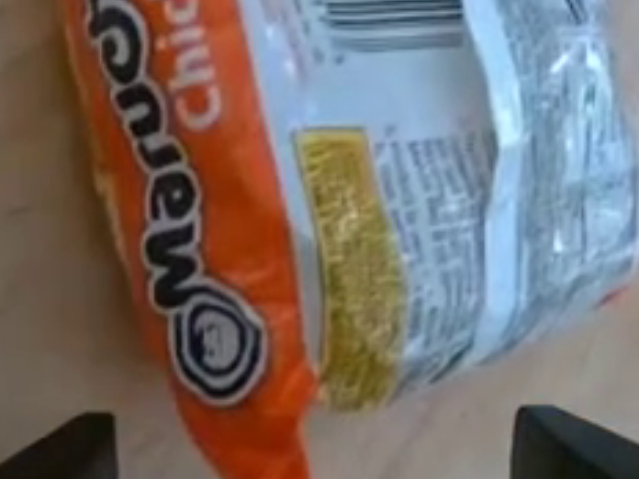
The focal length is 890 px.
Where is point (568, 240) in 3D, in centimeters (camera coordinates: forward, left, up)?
(13.8, -3.7, 0.0)

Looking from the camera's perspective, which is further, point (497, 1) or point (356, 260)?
point (497, 1)

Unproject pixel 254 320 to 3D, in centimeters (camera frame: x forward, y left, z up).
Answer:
(9.6, 0.7, -0.9)

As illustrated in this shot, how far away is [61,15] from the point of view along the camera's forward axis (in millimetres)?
118

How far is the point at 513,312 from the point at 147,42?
6.4 cm

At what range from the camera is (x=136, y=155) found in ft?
0.327

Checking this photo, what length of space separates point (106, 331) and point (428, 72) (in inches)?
2.12

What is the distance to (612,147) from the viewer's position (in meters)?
0.149

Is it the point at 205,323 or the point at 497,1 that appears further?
the point at 497,1

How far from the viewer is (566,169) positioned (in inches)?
5.29

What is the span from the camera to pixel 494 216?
0.120 m

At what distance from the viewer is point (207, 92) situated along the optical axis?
95mm

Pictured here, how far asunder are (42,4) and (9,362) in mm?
47

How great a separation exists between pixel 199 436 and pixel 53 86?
5.0 centimetres

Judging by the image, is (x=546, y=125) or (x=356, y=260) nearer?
(x=356, y=260)

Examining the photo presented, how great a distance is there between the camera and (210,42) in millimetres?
96

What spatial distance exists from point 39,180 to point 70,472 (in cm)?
4.4

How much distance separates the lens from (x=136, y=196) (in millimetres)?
101

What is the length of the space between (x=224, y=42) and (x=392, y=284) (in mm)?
34

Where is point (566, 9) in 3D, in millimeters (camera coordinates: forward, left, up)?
(139, -36, 34)

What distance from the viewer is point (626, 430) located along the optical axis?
0.229 m
